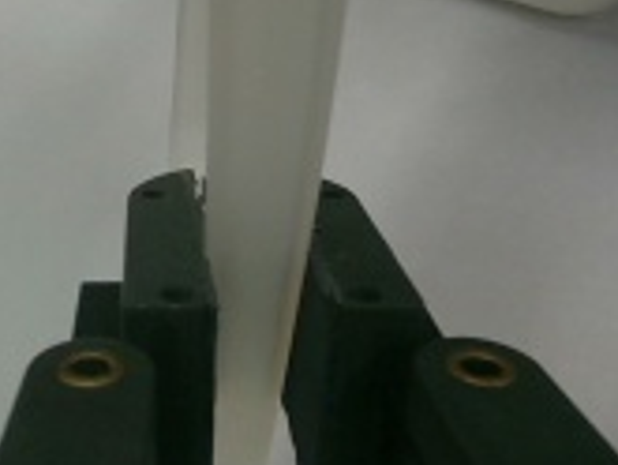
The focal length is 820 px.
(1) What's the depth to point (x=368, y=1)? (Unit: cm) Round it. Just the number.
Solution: 29
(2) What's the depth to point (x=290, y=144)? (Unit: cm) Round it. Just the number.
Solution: 8
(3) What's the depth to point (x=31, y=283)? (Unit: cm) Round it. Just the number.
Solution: 20
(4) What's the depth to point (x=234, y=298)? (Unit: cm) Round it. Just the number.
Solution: 9
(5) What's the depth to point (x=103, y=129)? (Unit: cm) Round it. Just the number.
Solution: 24
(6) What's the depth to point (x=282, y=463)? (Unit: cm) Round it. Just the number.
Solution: 18
